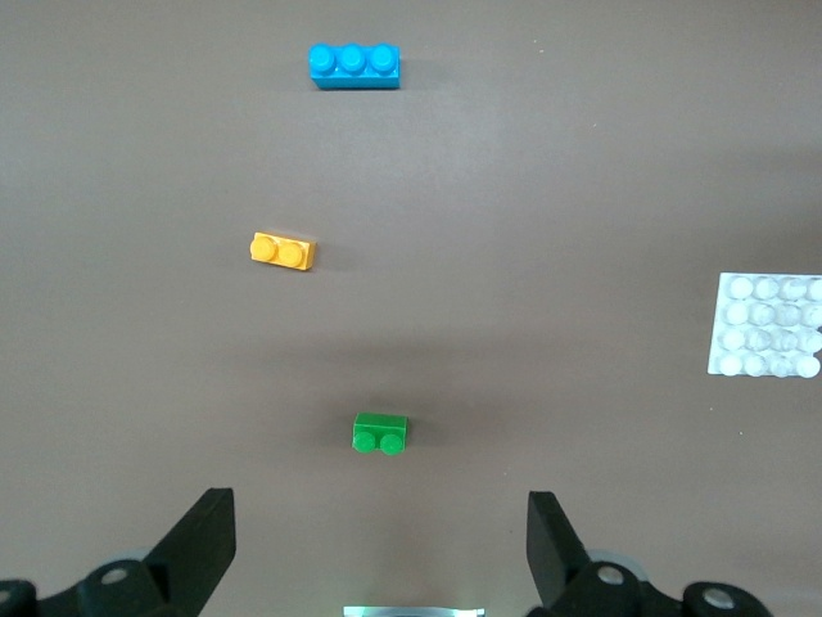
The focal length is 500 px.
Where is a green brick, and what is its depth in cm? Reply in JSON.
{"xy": [382, 435], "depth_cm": 59.0}
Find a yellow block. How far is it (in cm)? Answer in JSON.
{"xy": [284, 251], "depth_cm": 54.8}
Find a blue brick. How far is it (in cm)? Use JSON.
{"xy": [356, 66], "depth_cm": 51.5}
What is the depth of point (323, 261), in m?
0.597
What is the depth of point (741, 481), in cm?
64.7
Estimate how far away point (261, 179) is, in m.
0.580
